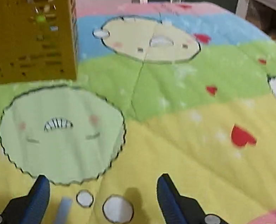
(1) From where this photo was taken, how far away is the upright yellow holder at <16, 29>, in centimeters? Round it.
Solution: 18
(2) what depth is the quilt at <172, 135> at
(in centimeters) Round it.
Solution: 18
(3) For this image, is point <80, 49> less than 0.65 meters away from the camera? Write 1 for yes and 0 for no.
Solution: 1
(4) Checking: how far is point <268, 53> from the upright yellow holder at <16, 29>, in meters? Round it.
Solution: 0.35
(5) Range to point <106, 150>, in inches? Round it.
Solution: 7
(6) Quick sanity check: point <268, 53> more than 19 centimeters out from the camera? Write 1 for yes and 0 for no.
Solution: 1
